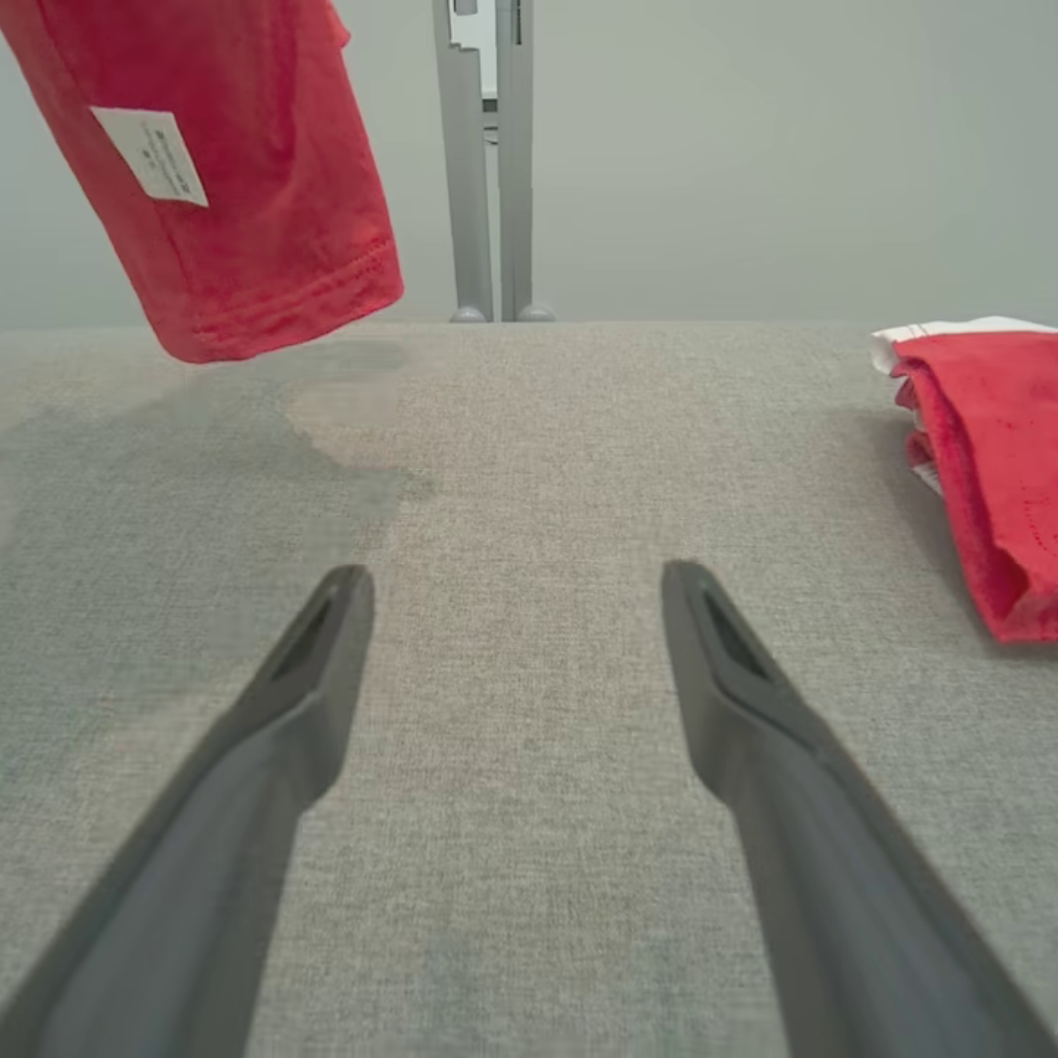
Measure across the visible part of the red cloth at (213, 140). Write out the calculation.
Physical span ≈ 8.8 cm
Edges: (90, 201), (346, 75)
Apparent span = sqrt((346 - 90)^2 + (201 - 75)^2) = 285 px
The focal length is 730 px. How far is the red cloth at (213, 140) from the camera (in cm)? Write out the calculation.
Depth = focal length * physical span / apparent span = 730 * 8.8 / 285 = 22.5 cm
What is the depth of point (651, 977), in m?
0.163
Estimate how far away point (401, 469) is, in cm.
30.2
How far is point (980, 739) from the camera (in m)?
0.204
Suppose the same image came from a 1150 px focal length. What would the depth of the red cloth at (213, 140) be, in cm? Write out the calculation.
Depth = focal length * physical span / apparent span = 1150 * 8.8 / 285 = 35.5 cm
